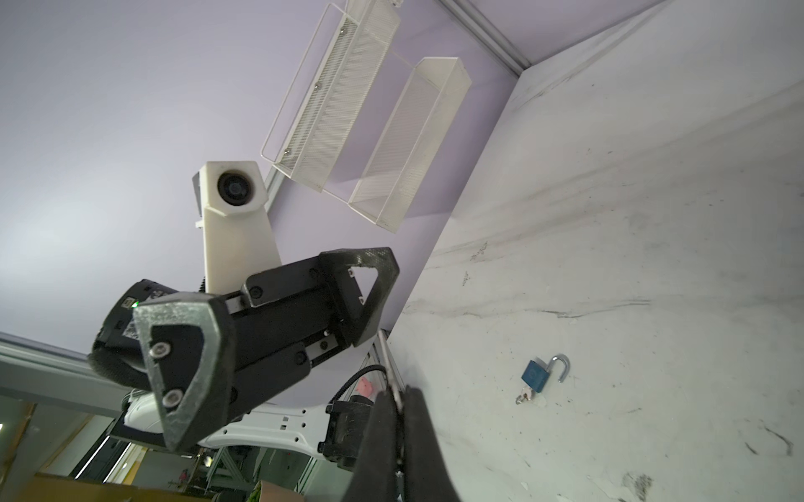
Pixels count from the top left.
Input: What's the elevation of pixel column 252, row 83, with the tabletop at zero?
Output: 49.6 cm
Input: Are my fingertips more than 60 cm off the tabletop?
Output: nope
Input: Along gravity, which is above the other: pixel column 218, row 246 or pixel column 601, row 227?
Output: pixel column 218, row 246
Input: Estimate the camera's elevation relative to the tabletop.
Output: 31.8 cm
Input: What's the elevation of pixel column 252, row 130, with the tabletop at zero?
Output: 46.3 cm
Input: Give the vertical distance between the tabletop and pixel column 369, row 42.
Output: 33.2 cm
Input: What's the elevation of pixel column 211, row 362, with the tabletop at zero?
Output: 32.3 cm
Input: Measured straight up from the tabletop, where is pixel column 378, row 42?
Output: 31.8 cm
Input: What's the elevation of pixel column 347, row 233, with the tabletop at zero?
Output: 19.9 cm
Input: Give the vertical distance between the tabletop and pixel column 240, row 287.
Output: 33.0 cm
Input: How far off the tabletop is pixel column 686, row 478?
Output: 0.0 cm
